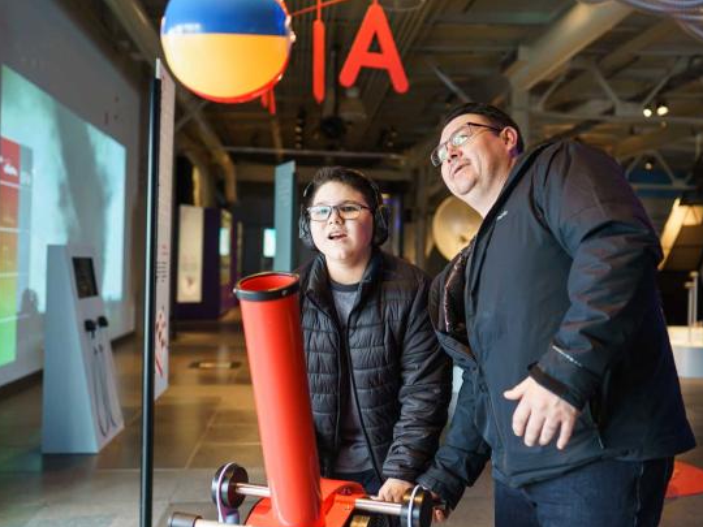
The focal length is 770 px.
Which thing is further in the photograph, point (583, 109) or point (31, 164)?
point (583, 109)

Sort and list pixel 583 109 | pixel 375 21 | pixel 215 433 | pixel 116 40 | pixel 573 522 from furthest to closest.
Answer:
pixel 583 109 > pixel 116 40 > pixel 215 433 > pixel 375 21 > pixel 573 522

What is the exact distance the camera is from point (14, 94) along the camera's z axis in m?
7.00

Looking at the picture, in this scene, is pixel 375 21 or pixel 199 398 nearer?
pixel 375 21

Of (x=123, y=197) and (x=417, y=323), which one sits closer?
(x=417, y=323)

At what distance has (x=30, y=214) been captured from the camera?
24.4ft

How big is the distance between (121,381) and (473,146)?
6931 mm

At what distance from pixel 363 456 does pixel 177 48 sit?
4.80ft

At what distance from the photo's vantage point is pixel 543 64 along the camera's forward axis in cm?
997

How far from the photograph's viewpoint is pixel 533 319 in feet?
4.47

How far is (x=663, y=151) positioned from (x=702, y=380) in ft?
44.7

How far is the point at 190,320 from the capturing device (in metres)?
16.1

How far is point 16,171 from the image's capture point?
7082 mm

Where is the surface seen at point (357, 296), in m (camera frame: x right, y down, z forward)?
(0.02, 0.08, 1.89)

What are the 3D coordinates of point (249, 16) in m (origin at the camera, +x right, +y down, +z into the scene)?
(-0.32, -0.79, 2.48)

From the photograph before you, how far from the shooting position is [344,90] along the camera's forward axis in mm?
12782

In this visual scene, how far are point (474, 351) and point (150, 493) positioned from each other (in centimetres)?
221

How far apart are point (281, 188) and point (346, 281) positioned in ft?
19.1

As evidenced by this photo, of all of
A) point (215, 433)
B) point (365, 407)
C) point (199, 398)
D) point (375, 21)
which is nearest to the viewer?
point (365, 407)

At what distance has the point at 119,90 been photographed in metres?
10.9

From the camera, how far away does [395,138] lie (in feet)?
57.2

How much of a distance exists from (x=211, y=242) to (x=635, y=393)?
15.3m

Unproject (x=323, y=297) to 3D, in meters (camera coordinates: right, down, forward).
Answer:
(-0.07, 0.08, 1.92)
